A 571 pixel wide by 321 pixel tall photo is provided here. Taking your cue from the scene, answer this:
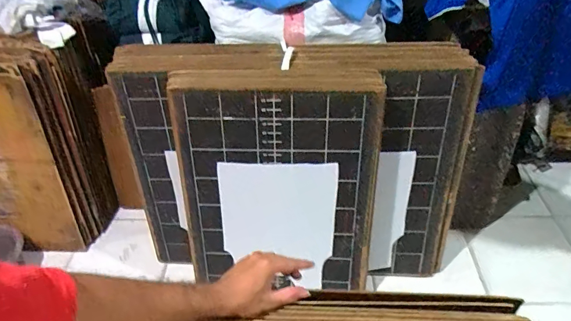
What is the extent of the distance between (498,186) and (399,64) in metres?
0.746

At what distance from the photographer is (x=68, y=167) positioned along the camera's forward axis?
1605mm

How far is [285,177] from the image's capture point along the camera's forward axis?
48.47 inches

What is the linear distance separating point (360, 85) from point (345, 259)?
1.953 feet

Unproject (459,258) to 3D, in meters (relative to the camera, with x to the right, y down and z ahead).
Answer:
(0.675, 0.381, 1.539)

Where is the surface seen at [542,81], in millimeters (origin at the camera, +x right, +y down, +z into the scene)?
(884, -271, 1358)

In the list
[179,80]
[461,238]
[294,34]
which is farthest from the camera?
[461,238]

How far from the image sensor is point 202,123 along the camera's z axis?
1141 mm

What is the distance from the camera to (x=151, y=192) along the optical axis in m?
1.456

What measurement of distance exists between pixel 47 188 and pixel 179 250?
0.553m

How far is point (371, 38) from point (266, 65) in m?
0.366

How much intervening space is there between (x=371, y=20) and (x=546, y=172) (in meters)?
1.274

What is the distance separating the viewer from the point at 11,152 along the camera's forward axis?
1.411 meters

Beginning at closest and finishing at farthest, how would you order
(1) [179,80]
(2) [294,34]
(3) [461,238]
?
(1) [179,80]
(2) [294,34]
(3) [461,238]

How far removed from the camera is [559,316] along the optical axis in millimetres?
1382

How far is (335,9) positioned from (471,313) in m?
0.920

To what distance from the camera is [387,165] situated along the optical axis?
129.9 centimetres

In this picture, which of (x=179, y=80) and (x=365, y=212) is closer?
(x=179, y=80)

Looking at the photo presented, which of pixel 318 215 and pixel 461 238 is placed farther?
pixel 461 238

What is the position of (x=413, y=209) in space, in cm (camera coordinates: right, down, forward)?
(43.7, 16.6, 135.5)

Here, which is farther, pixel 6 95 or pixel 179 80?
pixel 6 95

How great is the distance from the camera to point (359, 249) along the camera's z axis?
1.309 meters

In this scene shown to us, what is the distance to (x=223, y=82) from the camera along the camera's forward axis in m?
1.110
